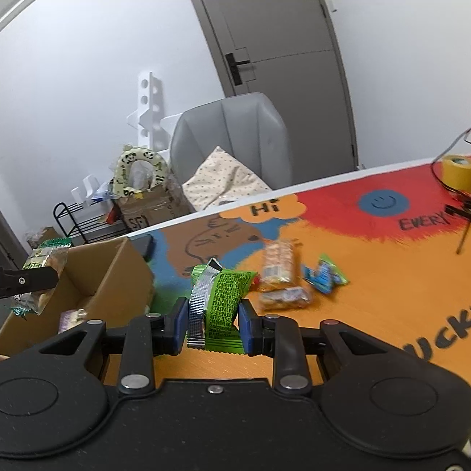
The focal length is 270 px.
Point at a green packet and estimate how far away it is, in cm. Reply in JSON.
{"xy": [224, 306], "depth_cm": 12.8}
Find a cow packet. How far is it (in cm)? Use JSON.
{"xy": [46, 257], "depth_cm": 19.7}
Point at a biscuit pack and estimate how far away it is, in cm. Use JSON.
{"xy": [277, 266], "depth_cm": 32.0}
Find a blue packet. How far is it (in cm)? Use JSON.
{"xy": [324, 275], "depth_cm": 27.9}
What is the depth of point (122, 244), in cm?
32.4
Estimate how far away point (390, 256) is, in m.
0.295
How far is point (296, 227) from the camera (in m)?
0.413
